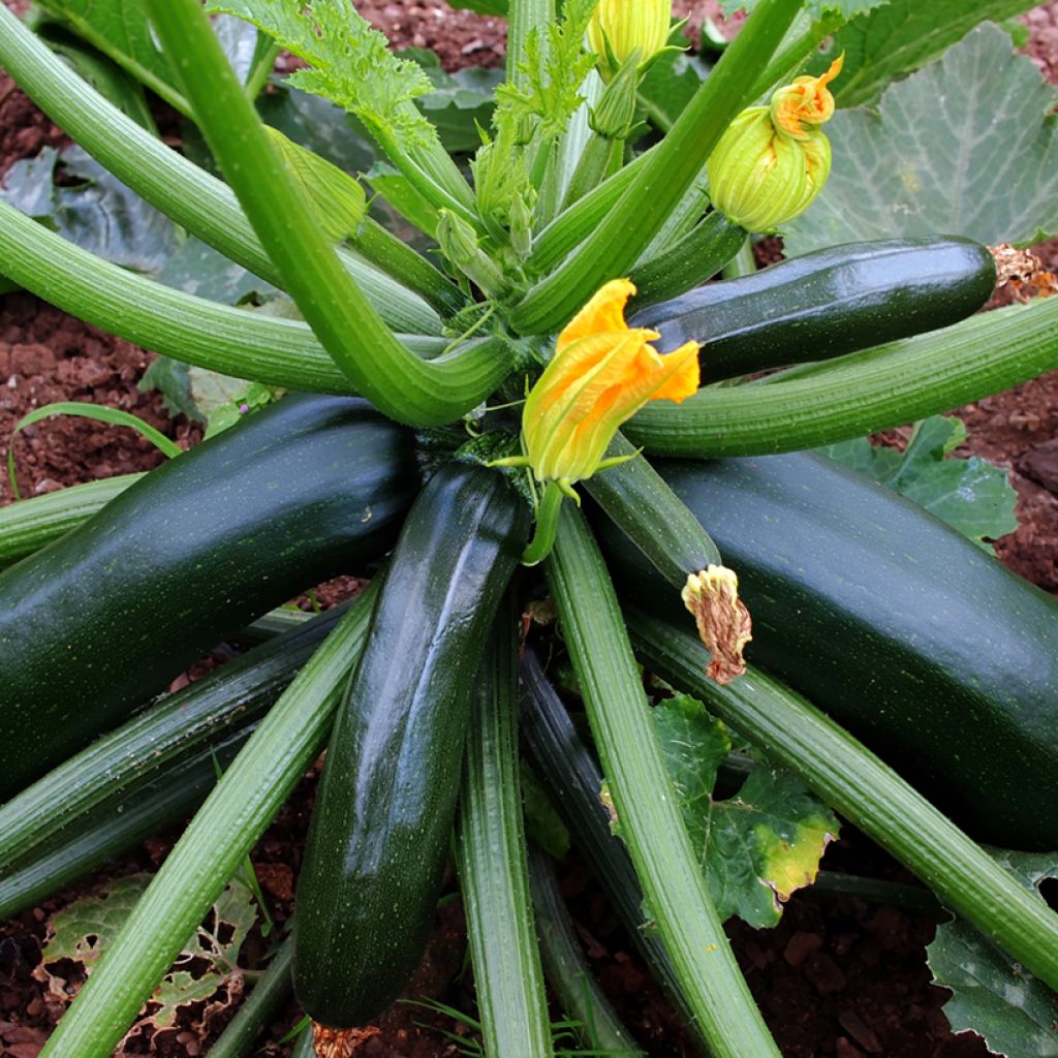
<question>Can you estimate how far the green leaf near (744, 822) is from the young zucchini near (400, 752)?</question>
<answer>18.6 centimeters.</answer>
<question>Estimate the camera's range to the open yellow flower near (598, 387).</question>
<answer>67.1 centimeters.</answer>
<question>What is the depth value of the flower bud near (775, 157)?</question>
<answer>77.2 centimeters.</answer>
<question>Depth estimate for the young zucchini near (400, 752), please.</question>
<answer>78.9 centimeters.</answer>
